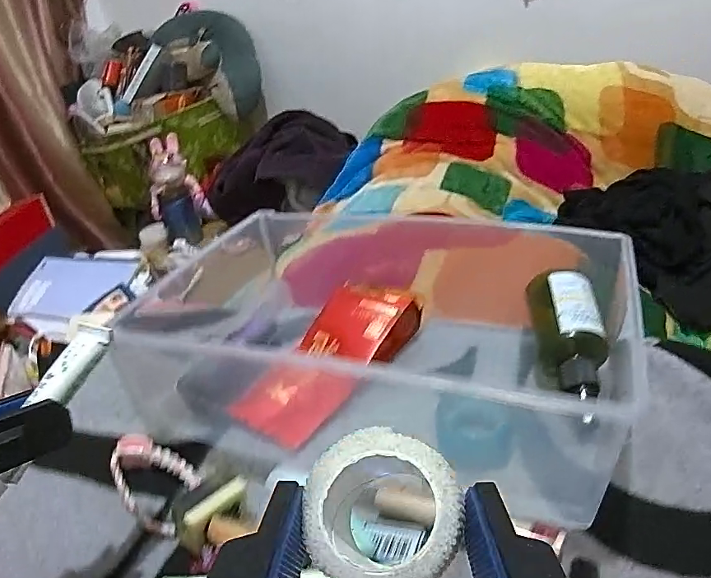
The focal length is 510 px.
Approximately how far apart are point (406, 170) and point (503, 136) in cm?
17.6

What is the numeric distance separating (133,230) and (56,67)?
81.4 centimetres

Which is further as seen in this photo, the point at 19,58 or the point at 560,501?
the point at 19,58

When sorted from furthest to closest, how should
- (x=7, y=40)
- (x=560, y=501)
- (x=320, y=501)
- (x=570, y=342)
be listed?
(x=7, y=40) > (x=570, y=342) > (x=560, y=501) > (x=320, y=501)

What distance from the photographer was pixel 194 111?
169.3 cm

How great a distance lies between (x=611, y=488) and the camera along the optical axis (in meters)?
0.202

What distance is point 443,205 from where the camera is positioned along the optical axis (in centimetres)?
69.3

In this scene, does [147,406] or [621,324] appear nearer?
[621,324]

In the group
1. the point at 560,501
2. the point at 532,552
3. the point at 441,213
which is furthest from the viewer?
the point at 441,213

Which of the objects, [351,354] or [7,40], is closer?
[351,354]

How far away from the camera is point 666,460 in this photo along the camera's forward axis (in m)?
0.207

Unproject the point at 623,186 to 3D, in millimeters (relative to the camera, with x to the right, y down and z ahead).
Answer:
(407, -172, 700)

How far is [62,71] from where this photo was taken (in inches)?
68.69

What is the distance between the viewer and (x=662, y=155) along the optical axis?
73.1 cm

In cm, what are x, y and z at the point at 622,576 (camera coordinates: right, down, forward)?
(10.9, 11.2, 16.0)

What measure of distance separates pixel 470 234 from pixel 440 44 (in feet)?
5.051

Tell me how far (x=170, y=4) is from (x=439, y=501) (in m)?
2.253

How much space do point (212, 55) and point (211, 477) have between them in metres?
1.862

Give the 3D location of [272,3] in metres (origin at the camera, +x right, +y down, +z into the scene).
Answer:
(-0.316, -1.089, 1.692)

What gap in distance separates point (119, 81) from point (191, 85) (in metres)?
0.337

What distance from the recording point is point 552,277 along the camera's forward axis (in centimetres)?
27.4

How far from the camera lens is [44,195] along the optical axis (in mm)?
1636

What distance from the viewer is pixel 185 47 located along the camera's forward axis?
68.12 inches
